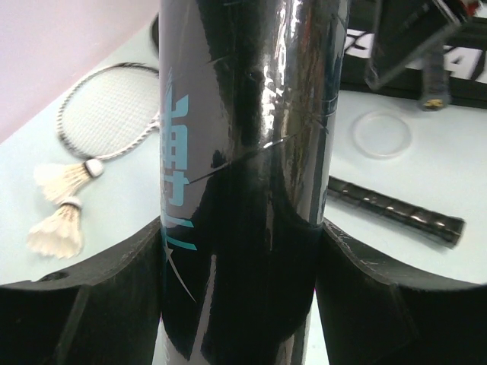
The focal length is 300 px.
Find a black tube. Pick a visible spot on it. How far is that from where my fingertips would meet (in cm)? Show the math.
Where the fingertips would meet: pixel (242, 220), depth ≈ 14.9 cm
Black tube: pixel (251, 68), depth ≈ 8.6 cm
Forward = object depth - fingertip depth = 8.6 - 14.9 = -6.3 cm
Right of the fingertips ≈ 0.3 cm
Down from the fingertips ≈ -5.2 cm
Straight-line distance = √(forward² + right² + down²) = √((-6.3)² + 0.3² + (-5.2)²) = 8.2 cm
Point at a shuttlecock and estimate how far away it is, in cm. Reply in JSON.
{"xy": [56, 237], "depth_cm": 38.3}
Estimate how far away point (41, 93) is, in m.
0.565
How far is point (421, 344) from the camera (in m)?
0.060
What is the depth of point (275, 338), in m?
0.102
